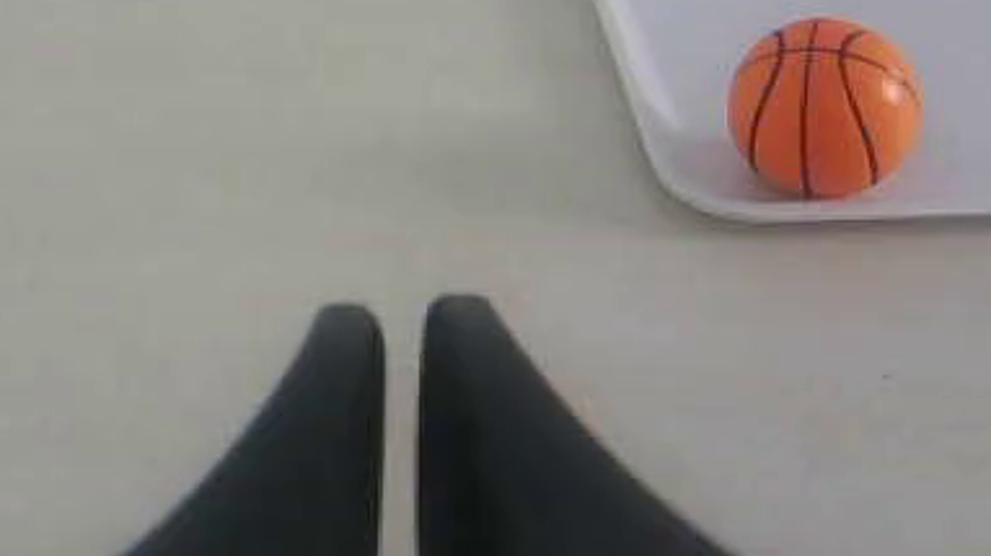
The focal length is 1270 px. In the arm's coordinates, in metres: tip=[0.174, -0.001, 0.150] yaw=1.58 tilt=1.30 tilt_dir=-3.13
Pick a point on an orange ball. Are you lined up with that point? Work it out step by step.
Orange ball: at (821, 104)
Going straight down, the gripper lands: below the image
Gap right in the image ≈ 0.129 m
Gap up in the image ≈ 0.246 m
Image right, in the arm's axes = (cos(yaw), sin(yaw)) = (cos(1.58), sin(1.58)) = (-0.009, 1.000)
Image up, in the arm's axes = (-sin(yaw), cos(yaw)) = (-1.000, -0.009)
Move = gap right × image right + gap up × image up = 0.129 × (-0.009, 1.000) + 0.246 × (-1.000, -0.009) = (-0.247, 0.127) m
Goal = tip + move = (0.174, -0.001) + (-0.247, 0.127) = (-0.073, 0.126) m
Distance to move = √((-0.247)² + 0.127²) = 0.278 m
Lined up (within 0.02 m)? 0.278 ≥ 0.02, so no
